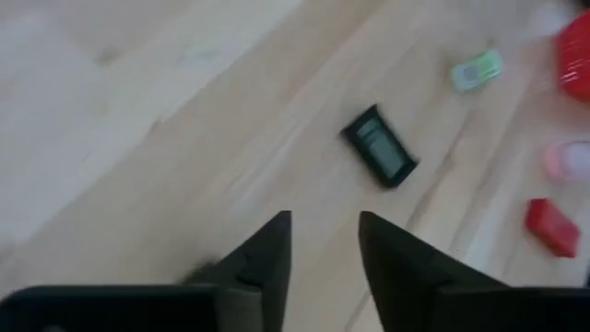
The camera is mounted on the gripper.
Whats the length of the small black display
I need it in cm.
6.0
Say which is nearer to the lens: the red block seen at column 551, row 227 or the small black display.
small black display
